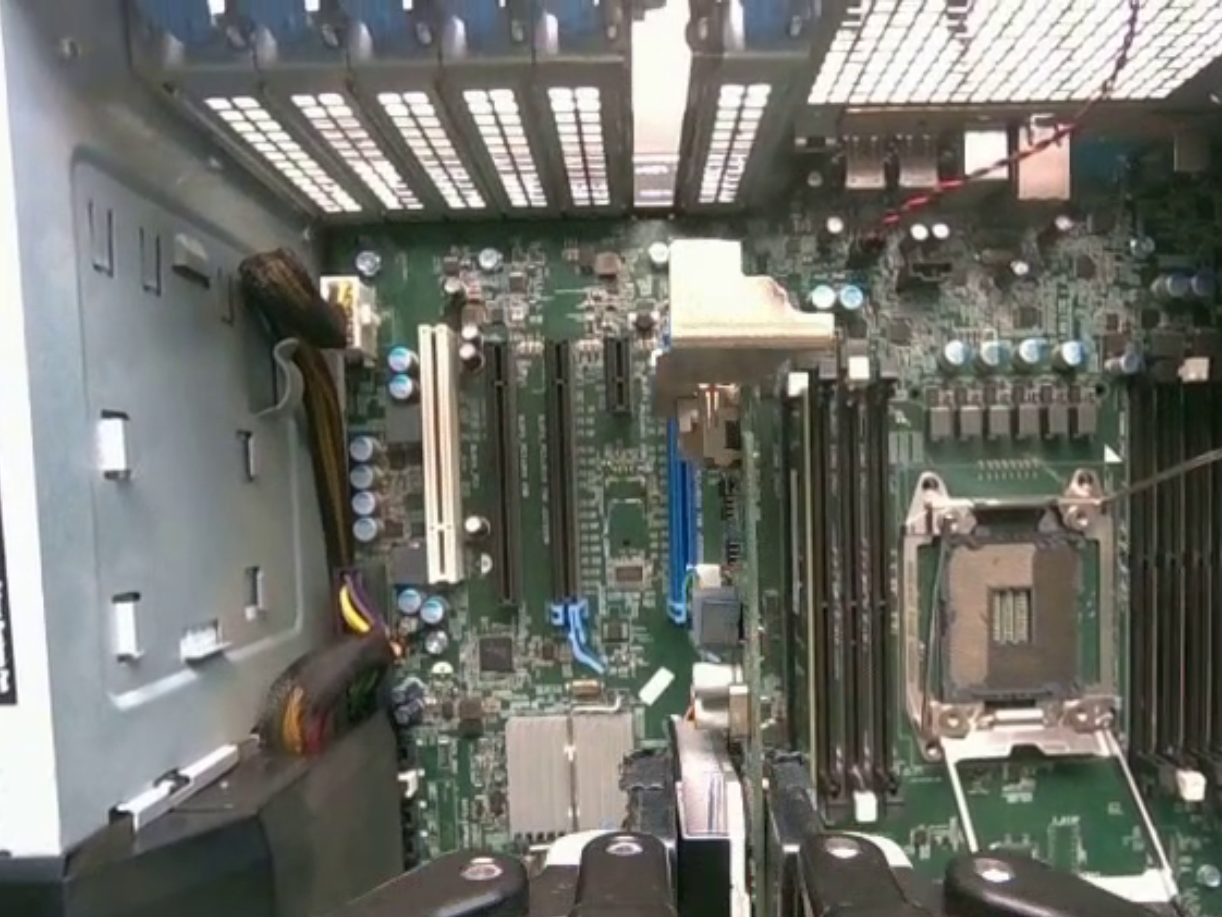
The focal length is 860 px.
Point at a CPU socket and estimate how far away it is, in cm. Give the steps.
Pixel: (1007, 619)
Edges: (1005, 499), (1012, 748)
Apparent span = sqrt((1012 - 1005)**2 + (748 - 499)**2) = 249 px
True span ~ 8.6 cm
Distance = focal length * true span / apparent span = 860 * 8.6 / 249 = 29.7 cm
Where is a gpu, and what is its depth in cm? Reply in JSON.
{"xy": [713, 839], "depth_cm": 12.4}
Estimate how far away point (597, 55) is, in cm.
18.7
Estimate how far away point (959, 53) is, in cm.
22.9
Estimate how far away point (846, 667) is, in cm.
30.1
